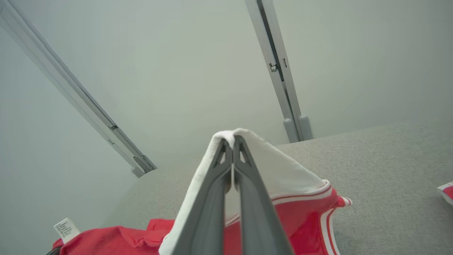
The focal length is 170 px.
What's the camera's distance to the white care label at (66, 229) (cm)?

24.5 cm

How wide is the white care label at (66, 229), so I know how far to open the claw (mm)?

26 mm

